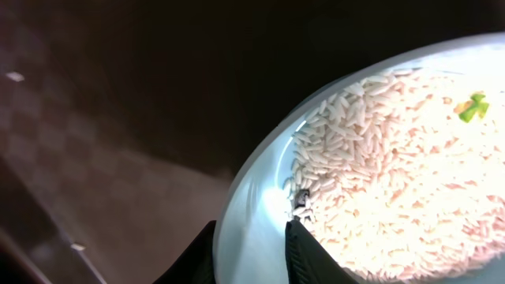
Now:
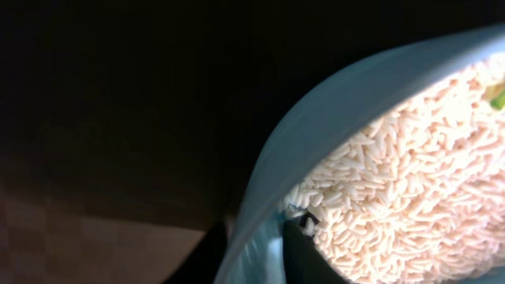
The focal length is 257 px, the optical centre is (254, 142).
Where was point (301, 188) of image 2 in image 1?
[303, 172]
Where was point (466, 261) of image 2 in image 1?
[444, 259]
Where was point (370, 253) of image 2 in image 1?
[356, 239]
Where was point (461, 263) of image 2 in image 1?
[439, 261]
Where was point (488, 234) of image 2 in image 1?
[465, 236]
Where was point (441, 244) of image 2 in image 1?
[420, 239]
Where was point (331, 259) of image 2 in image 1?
[323, 240]
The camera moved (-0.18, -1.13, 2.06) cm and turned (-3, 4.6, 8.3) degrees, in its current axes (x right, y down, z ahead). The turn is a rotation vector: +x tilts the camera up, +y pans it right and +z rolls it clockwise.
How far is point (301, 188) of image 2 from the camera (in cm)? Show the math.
Match in image 1: (303, 172)
Lens distortion: small
With the camera's turn undone = (303, 172) rotated by (3, -4.6, -8.3) degrees = (285, 152)
Parallax in y = 152 - 188 = -36 px
Pixels from centre = 152 - 142 = 10 px
Depth = (focal length * move down - pixels from centre * move ahead) / parallax = (257 * (-1.13) - 10 * 2.06) / (-36) = (-290.41 - 20.6) / (-36) = -311.01 / (-36) = 8.6 cm
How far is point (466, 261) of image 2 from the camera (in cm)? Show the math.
Match in image 1: (444, 259)
Lens distortion: small
With the camera's turn undone = (444, 259) rotated by (3, -4.6, -8.3) degrees = (423, 212)
Parallax in y = 212 - 261 = -49 px
Pixels from centre = 212 - 142 = 70 px
Depth = (focal length * move down - pixels from centre * move ahead) / parallax = (257 * (-1.13) - 70 * 2.06) / (-49) = (-290.41 - 144.2) / (-49) = -434.61 / (-49) = 8.9 cm
